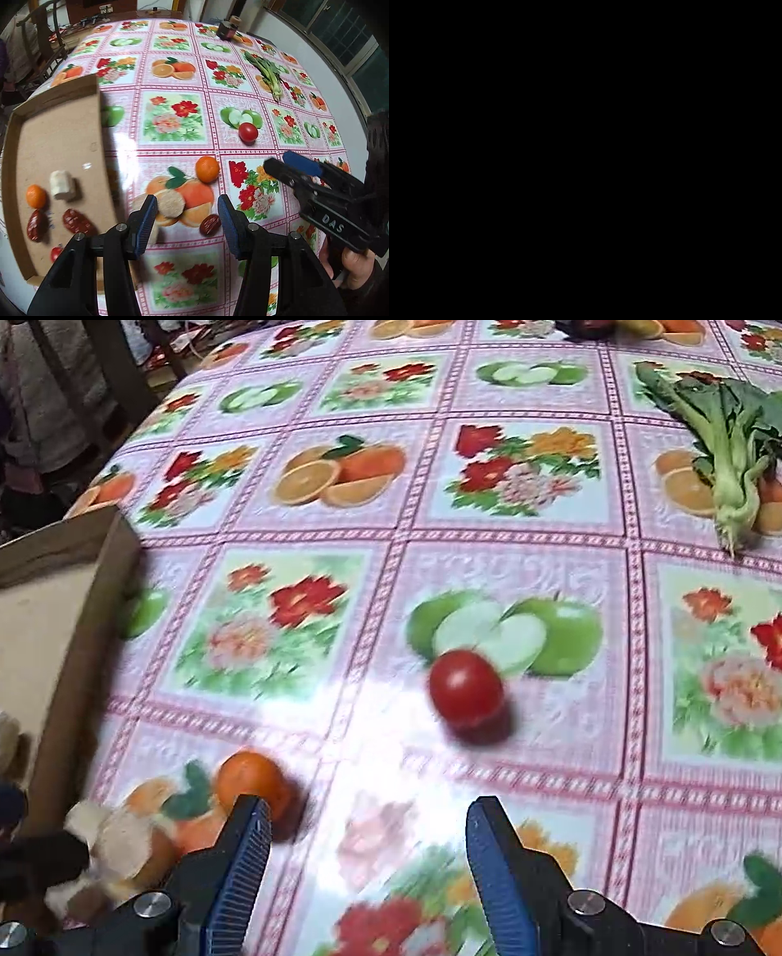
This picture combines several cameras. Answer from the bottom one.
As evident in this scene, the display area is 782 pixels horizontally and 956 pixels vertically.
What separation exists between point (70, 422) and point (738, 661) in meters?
1.422

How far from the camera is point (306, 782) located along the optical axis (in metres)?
0.202

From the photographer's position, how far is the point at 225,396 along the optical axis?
0.442 meters

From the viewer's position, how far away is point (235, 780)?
183 millimetres

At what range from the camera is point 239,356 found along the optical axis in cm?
49.5

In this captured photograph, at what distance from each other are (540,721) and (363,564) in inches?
4.97

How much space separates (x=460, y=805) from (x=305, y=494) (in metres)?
0.220

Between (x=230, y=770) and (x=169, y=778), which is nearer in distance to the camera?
(x=230, y=770)

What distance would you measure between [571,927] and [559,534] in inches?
8.19

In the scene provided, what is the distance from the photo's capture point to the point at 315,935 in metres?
0.164

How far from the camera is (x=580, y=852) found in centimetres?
16.0

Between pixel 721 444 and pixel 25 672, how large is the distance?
462 millimetres

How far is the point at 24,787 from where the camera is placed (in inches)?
7.59

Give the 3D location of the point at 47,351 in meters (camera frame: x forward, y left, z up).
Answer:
(0.817, 0.765, 0.680)

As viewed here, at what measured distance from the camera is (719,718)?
171mm

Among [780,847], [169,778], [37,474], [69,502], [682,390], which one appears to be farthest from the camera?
[69,502]

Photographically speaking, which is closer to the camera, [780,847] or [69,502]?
[780,847]

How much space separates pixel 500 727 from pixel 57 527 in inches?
13.28

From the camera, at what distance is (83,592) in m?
0.315

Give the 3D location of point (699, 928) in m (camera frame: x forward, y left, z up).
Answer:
(0.131, -0.111, -0.098)

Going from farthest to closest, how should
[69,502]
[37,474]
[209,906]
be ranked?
[69,502] > [37,474] > [209,906]

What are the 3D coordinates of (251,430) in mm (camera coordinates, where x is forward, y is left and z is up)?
(387, 115, 176)

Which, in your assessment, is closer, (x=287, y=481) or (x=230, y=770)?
(x=230, y=770)
